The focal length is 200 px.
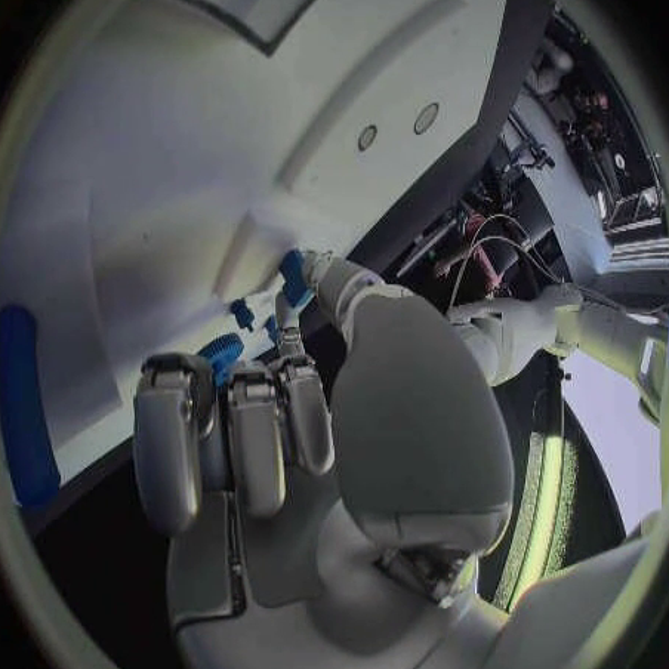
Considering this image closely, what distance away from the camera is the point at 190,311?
102mm

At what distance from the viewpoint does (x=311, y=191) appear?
94 mm

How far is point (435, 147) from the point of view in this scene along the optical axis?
0.433 ft

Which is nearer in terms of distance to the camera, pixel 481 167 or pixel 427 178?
pixel 427 178

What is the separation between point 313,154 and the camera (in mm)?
74

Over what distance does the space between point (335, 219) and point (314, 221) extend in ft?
0.079

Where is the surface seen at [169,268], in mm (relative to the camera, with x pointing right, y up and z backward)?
(-72, 23, -68)

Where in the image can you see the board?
(120, 165)

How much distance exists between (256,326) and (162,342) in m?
0.114

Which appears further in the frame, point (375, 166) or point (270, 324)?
point (270, 324)

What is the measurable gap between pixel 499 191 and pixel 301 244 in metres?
0.544

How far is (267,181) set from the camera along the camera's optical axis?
7.5cm

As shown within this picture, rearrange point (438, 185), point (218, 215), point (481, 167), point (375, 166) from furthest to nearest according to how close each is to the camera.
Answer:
point (481, 167)
point (438, 185)
point (375, 166)
point (218, 215)

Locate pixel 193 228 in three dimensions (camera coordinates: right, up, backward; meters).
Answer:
(-0.057, 0.034, -0.064)

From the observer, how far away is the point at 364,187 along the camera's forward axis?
126 mm

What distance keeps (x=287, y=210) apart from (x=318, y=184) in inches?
0.78

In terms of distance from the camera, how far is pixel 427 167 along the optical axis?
0.163 metres

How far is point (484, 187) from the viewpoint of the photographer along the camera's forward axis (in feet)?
1.306
